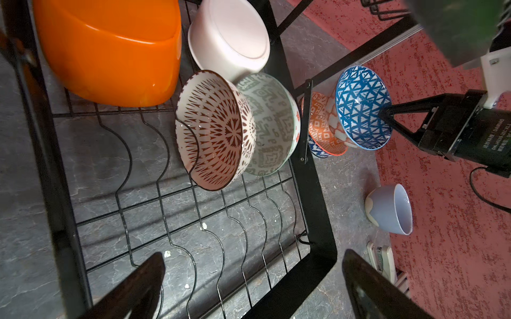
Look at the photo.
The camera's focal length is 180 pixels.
- Compare the pale blue cup at x=387, y=202 with the blue bowl at x=362, y=95: which one is closer to the camera?
- The blue bowl, it seems.
- width of the pale blue cup at x=387, y=202?
- 12.8 cm or so.
- What's the depth of the dish rack at x=258, y=282 in this frame?
- I'd estimate 26.5 cm.
- Find the distance between the blue bowl at x=362, y=95 and the pale blue cup at x=387, y=202.
- Close to 28.8 cm.
